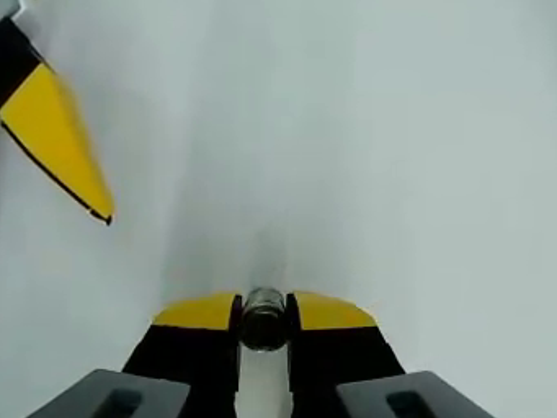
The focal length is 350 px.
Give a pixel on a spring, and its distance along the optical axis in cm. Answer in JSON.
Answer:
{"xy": [265, 315], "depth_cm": 10.7}

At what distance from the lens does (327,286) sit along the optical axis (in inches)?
6.16

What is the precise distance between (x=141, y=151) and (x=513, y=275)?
0.696 feet

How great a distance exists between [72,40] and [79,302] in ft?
0.526

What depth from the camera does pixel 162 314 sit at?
0.303ft

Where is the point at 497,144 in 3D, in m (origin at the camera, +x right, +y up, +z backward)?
(0.129, 0.031, -0.172)

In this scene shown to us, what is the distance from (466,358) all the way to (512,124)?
5.42 inches

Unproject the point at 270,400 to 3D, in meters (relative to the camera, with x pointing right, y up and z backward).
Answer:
(-0.002, -0.092, -0.146)

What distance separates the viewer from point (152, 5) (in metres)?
0.179

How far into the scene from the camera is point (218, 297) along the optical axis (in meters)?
0.107

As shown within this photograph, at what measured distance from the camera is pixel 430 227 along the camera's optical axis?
0.163 meters

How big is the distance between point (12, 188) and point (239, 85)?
145mm

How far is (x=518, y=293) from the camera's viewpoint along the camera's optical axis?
0.158 metres

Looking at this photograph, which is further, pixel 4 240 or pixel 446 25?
pixel 446 25

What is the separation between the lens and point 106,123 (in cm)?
16.5

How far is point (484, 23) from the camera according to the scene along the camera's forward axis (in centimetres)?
18.8
